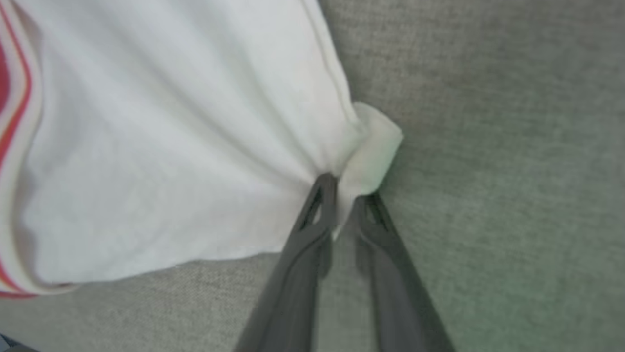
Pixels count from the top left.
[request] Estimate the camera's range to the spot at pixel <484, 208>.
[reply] 0.086 m
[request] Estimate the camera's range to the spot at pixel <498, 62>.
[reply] 0.076 m
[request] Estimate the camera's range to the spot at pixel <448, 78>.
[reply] 0.081 m
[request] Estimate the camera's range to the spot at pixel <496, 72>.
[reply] 0.077 m
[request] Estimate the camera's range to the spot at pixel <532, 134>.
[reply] 0.078 m
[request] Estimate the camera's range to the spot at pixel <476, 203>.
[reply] 0.086 m
